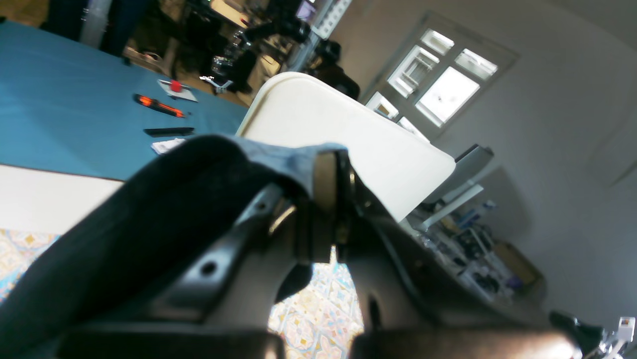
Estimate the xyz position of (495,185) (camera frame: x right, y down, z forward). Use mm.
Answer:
(1453, 28, 2274)

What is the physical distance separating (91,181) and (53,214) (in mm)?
115

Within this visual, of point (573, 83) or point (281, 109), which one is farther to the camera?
point (573, 83)

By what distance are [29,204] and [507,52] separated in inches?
125.55

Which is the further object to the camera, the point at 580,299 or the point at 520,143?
the point at 520,143

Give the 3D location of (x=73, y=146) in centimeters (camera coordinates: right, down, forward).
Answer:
(-60.5, -8.5, 64.7)

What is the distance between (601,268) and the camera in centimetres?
175.4

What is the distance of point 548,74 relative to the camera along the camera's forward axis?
7.238 ft

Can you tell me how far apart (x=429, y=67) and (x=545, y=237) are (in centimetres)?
195.6

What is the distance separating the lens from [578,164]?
1.977 meters

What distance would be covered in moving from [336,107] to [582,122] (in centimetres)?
244.9

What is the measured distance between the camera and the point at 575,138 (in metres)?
2.021

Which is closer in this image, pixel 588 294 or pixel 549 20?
pixel 588 294

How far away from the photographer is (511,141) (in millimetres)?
2288

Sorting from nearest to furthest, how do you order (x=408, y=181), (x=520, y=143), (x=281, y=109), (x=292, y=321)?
(x=281, y=109) < (x=292, y=321) < (x=408, y=181) < (x=520, y=143)

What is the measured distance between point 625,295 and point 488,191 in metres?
1.020

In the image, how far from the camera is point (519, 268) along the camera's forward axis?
1.766m

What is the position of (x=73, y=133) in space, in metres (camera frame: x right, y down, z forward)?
(-0.634, -0.122, 0.677)

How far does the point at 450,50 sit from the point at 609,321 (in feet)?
8.389

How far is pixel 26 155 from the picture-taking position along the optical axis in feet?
1.861

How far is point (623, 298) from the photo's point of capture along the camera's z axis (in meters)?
1.653

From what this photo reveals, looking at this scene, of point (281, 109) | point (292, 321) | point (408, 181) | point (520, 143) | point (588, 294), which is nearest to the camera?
point (281, 109)

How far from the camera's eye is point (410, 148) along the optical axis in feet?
2.355
